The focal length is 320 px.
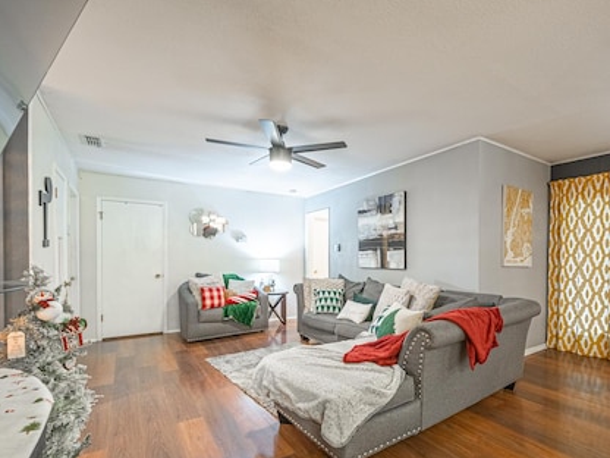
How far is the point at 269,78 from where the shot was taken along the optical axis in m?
2.46

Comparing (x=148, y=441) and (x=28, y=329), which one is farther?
(x=148, y=441)

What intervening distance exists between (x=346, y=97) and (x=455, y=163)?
5.35ft

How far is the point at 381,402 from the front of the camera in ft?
5.62

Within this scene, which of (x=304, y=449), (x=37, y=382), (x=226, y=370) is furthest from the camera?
(x=226, y=370)

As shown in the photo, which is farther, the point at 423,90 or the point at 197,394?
the point at 197,394

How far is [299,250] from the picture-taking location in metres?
6.65

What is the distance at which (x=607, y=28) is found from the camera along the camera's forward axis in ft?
5.23

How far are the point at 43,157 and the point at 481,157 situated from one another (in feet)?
13.0

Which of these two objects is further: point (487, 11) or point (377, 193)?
point (377, 193)

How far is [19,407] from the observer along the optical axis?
97 centimetres

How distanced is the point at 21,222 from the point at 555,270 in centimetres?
530

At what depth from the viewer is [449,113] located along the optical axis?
277cm

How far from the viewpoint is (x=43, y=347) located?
5.17 ft

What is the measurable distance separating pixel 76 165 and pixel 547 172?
6277 millimetres

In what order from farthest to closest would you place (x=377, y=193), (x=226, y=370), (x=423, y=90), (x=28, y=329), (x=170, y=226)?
(x=170, y=226), (x=377, y=193), (x=226, y=370), (x=423, y=90), (x=28, y=329)

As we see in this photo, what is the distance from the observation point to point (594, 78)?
204 centimetres

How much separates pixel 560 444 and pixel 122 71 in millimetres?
3833

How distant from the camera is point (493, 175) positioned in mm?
3325

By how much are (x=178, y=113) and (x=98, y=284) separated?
326 cm

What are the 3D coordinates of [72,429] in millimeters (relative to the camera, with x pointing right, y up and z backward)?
(-996, -905, -1594)

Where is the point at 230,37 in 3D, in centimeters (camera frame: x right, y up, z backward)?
(-37, 107, -207)

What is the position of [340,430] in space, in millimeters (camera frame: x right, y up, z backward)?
(210, -1085, -1640)
